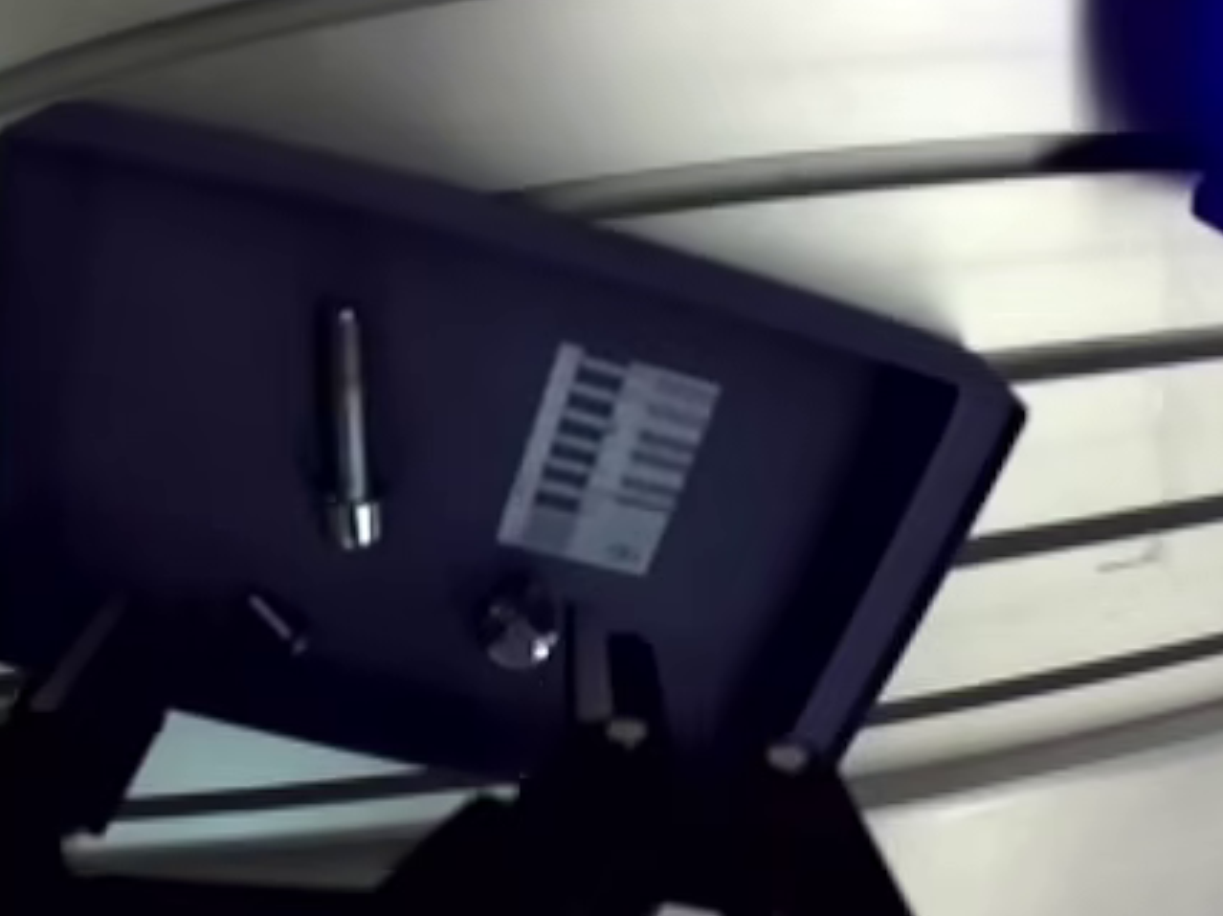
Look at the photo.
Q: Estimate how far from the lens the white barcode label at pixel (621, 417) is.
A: 23.6 centimeters
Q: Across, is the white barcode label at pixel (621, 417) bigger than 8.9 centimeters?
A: no
